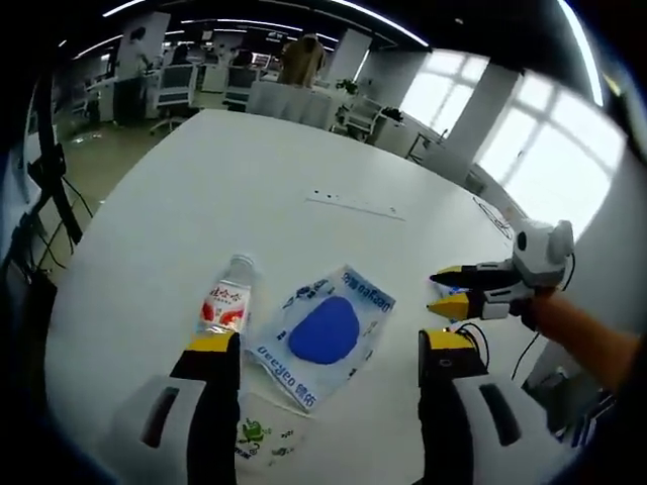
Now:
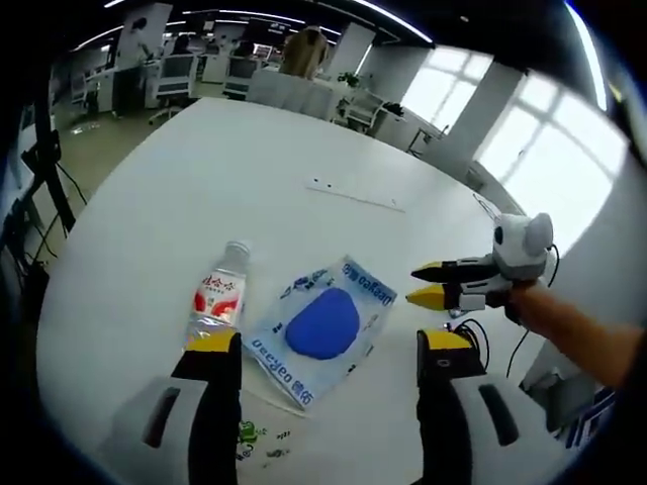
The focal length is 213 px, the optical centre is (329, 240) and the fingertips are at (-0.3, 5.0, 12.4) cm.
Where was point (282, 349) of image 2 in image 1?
[286, 355]
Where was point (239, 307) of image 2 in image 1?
[245, 316]
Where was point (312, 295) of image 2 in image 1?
[314, 304]
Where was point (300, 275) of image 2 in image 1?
[302, 285]
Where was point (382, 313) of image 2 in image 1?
[381, 319]
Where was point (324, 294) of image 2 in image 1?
[324, 302]
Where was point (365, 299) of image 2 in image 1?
[365, 306]
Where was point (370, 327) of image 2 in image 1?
[370, 333]
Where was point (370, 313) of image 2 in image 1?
[370, 320]
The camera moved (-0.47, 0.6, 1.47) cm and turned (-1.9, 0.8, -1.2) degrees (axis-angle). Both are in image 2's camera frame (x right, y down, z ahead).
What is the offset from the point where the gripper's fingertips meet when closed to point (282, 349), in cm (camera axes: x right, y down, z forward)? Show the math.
Match in image 1: (286, 355)
Lens distortion: too large to triangulate
Depth ≈ 20.6 cm
Right of the camera ≈ -5.0 cm
Down from the camera ≈ 11.9 cm
Offset = (right, down, depth) - fingertips = (-5.0, 11.9, 20.6) - (-0.3, 5.0, 12.4) = (-4.7, 6.9, 8.2) cm
Between the fingers? no
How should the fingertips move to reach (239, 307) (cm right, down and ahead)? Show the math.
Match in image 1: (245, 316)
Lens distortion: small
With the camera's turn undone = (245, 316) rotated by (1.9, -0.8, 1.2) degrees = (241, 307)
Shift in x = 241 - 239 = 2 px, too small to triangulate
Depth ≈ 18.5 cm
Right of the camera ≈ -8.7 cm
Down from the camera ≈ 6.5 cm
Offset = (right, down, depth) - fingertips = (-8.7, 6.5, 18.5) - (-0.3, 5.0, 12.4) = (-8.4, 1.5, 6.1) cm
Between the fingers? no
